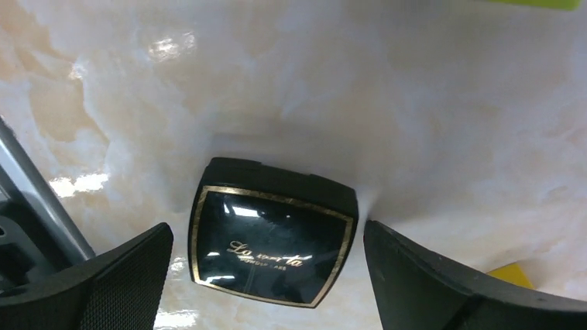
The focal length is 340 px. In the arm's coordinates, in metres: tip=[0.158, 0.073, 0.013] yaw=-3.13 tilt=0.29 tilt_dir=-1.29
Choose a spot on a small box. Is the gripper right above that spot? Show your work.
Small box: at (275, 217)
Going straight down, the gripper lands at: (268, 229)
Error right in the picture ~ 0.003 m
Error up in the picture ~ 0.018 m
Picture right, in the arm's axes = (cos(yaw), sin(yaw)) = (cos(-3.13), sin(-3.13)) = (-1.000, -0.012)
Picture up, in the arm's axes = (-sin(yaw), cos(yaw)) = (0.012, -1.000)
Move = error right * picture right + error up * picture up = 0.003 * (-1.000, -0.012) + 0.018 * (0.012, -1.000) = (-0.003, -0.018) m
Target = tip + move = (0.158, 0.073) + (-0.003, -0.018) = (0.155, 0.055) m
Distance to move = sqrt((-0.003)**2 + (-0.018)**2) = 0.018 m
Lined up (within 0.02 m)? 0.018 < 0.02, so yes
